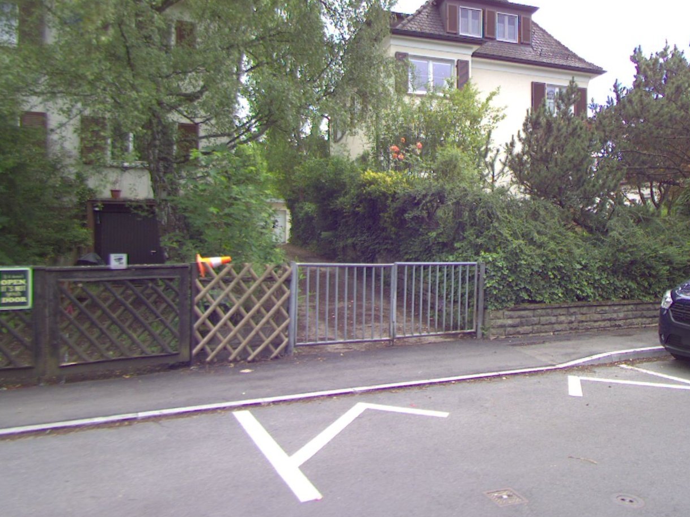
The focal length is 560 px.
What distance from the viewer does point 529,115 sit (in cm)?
962

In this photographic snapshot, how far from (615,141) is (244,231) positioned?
785 centimetres

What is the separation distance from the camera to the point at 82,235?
13841 mm

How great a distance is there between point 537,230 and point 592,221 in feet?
6.55

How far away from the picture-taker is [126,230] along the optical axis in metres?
16.8

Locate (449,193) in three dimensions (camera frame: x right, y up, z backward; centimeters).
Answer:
(179, 107, -937)

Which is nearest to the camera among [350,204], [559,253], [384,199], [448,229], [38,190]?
[559,253]

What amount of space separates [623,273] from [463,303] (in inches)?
124

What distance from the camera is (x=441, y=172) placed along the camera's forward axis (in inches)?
431

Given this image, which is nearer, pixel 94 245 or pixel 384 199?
pixel 384 199

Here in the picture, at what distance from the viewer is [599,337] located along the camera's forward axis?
7.77 metres

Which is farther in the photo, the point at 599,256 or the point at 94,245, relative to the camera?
the point at 94,245

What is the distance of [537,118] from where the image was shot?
965 cm

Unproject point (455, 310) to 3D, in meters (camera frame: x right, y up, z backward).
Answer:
(1.64, -0.75, -8.14)

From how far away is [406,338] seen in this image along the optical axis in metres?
7.80

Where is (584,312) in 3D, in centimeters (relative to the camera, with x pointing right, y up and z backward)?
(391, -86, -875)

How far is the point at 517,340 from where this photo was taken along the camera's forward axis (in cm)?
788

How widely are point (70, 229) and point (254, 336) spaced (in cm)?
766

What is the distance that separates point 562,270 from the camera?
850 centimetres

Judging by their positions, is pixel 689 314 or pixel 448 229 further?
pixel 448 229

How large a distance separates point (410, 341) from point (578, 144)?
443 cm

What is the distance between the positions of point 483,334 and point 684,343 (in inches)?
104

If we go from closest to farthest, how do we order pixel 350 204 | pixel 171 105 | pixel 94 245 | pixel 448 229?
pixel 448 229, pixel 171 105, pixel 350 204, pixel 94 245
